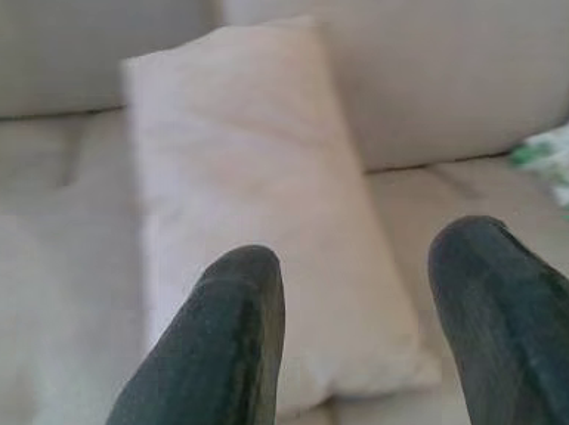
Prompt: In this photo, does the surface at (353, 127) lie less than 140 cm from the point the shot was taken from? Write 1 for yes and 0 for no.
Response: 1

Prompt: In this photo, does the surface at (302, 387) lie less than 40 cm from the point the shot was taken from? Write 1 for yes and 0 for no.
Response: 0

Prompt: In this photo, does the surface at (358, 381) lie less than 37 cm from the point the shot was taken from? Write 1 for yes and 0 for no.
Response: 0

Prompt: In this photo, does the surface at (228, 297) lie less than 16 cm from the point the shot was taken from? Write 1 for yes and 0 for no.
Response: 1

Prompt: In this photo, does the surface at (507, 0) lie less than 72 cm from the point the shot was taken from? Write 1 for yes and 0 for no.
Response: 0

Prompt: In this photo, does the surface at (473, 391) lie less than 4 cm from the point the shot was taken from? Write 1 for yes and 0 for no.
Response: 0

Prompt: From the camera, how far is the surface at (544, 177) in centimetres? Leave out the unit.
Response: 92

